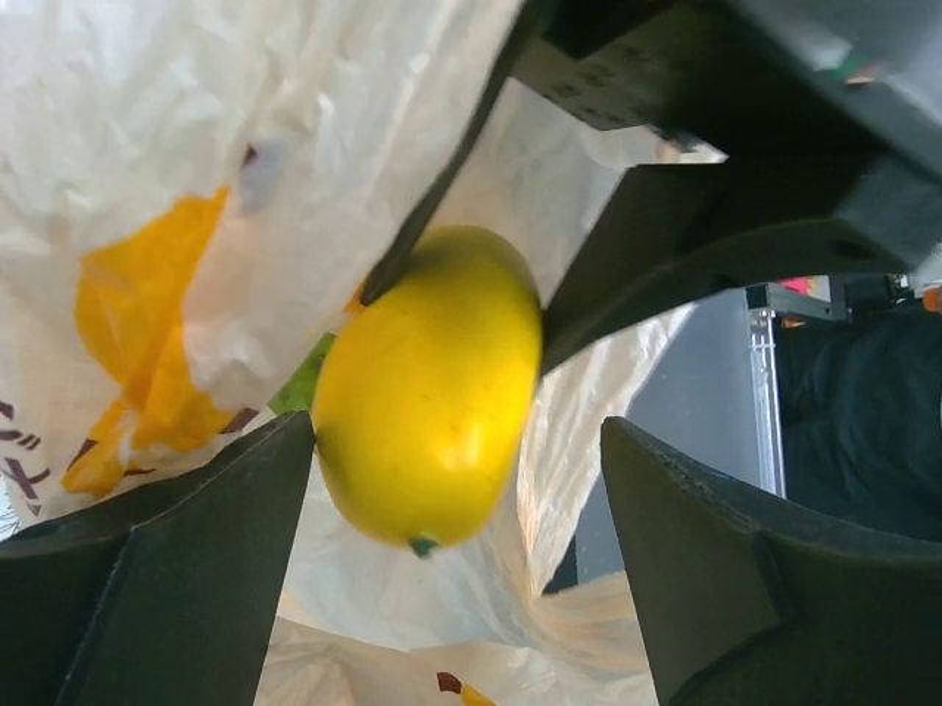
the yellow oval fruit_width	0.056 meters.
estimated depth of the yellow oval fruit	0.139 meters.
